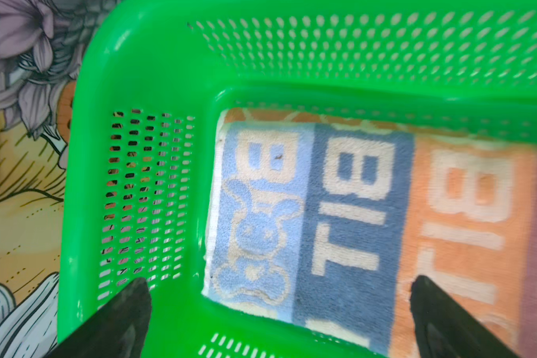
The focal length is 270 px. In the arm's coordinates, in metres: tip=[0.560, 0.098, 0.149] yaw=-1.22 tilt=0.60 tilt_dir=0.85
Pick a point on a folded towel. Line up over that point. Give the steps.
Folded towel: at (363, 234)
Where the gripper would land: (320, 232)
Offset right in the image ≈ 0.028 m
Offset up in the image ≈ 0.000 m
Image right, in the arm's axes = (cos(yaw), sin(yaw)) = (cos(-1.22), sin(-1.22)) = (0.344, -0.939)
Image up, in the arm's axes = (-sin(yaw), cos(yaw)) = (0.939, 0.344)
Move = offset right × image right + offset up × image up = 0.028 × (0.344, -0.939) + 0.000 × (0.939, 0.344) = (0.010, -0.026) m
Target = tip + move = (0.560, 0.098) + (0.010, -0.026) = (0.570, 0.072) m
Distance to move = √(0.010² + (-0.026)²) = 0.028 m
Lined up before moving (within 0.02 m)? 0.028 ≥ 0.02, so no
